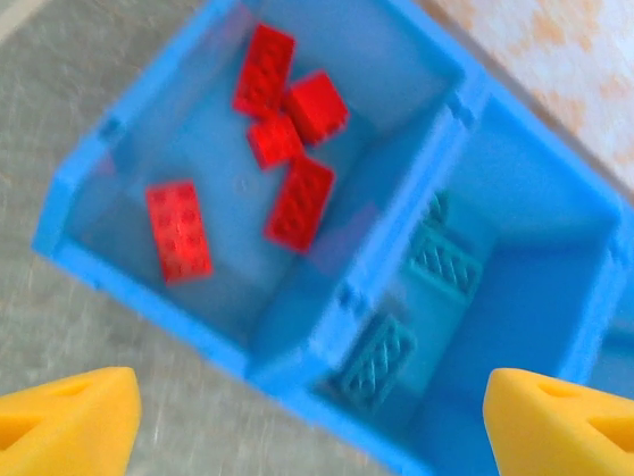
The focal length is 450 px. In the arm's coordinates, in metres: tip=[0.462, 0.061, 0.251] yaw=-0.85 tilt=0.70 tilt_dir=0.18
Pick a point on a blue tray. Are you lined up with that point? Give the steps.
Blue tray: at (474, 251)
Where the gripper would land if lowered vertically: (194, 323)
Gap right in the image ≈ 0.248 m
Gap up in the image ≈ 0.049 m
Image right, in the arm's axes = (cos(yaw), sin(yaw)) = (cos(-0.85), sin(-0.85)) = (0.660, -0.751)
Image up, in the arm's axes = (-sin(yaw), cos(yaw)) = (0.751, 0.660)
Move = gap right × image right + gap up × image up = 0.248 × (0.660, -0.751) + 0.049 × (0.751, 0.660) = (0.200, -0.154) m
New position = tip + move = (0.462, 0.061) + (0.200, -0.154) = (0.662, -0.093) m
Length of the move = √(0.200² + (-0.154)²) = 0.252 m
Lined up (within 0.02 m)? 0.252 ≥ 0.02, so no
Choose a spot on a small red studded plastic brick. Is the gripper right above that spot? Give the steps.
Small red studded plastic brick: at (173, 206)
Where the gripper would land if lowered vertically: (194, 323)
Gap right in the image ≈ -0.010 m
Gap up in the image ≈ 0.074 m
Image right, in the arm's axes = (cos(yaw), sin(yaw)) = (cos(-0.85), sin(-0.85)) = (0.660, -0.751)
Image up, in the arm's axes = (-sin(yaw), cos(yaw)) = (0.751, 0.660)
Move = gap right × image right + gap up × image up = -0.010 × (0.660, -0.751) + 0.074 × (0.751, 0.660) = (0.049, 0.056) m
New position = tip + move = (0.462, 0.061) + (0.049, 0.056) = (0.511, 0.117) m
Length of the move = √(0.049² + 0.056²) = 0.074 m
Lined up (within 0.02 m)? 0.074 ≥ 0.02, so no
